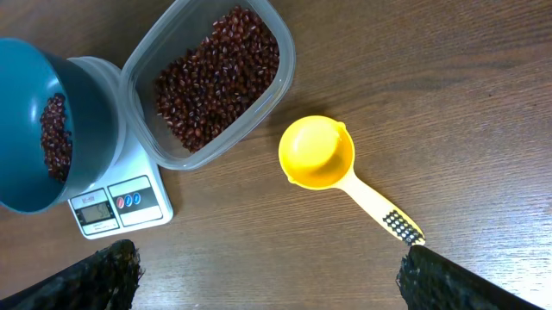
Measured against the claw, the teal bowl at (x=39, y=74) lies left.
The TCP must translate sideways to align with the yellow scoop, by 3.8 cm to the right.
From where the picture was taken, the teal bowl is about 31.1 cm away.
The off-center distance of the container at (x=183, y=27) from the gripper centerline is 8.0 cm to the left.
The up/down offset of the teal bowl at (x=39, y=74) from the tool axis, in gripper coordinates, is 2.4 cm up.
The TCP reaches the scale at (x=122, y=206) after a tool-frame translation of 18.8 cm to the left, 12.9 cm down and 21.2 cm forward.
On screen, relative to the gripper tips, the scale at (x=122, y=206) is higher.
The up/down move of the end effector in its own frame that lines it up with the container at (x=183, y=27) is 7.2 cm up.
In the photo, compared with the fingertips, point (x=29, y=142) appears higher.
